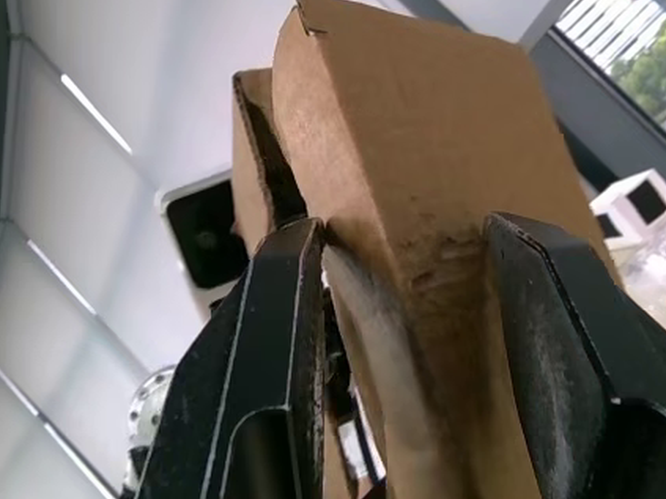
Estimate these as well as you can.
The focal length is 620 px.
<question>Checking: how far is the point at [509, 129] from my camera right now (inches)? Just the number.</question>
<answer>4.9</answer>
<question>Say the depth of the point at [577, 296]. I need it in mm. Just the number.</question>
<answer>68</answer>
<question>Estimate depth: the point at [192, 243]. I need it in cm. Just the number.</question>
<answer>23.6</answer>
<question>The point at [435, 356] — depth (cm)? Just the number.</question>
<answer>9.0</answer>
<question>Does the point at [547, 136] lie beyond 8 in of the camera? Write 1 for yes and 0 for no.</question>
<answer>0</answer>
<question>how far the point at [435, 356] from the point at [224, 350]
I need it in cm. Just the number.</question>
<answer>3.4</answer>
